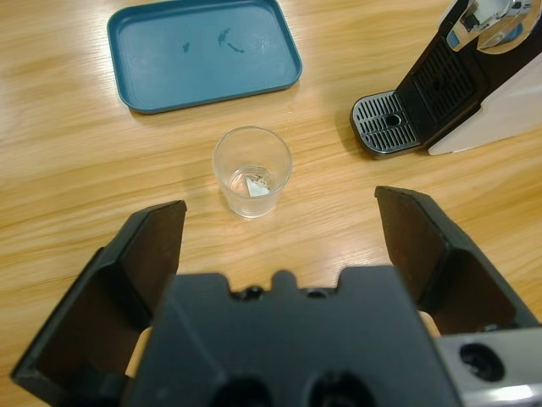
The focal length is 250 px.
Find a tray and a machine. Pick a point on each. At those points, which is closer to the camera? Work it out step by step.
Tray: at (185, 52), depth: about 34.0 cm
Machine: at (471, 92), depth: about 23.9 cm
Comparison: 23.9 < 34.0
Answer: machine
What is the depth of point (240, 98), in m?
0.336
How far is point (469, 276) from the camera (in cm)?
7.2
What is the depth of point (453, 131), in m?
0.286
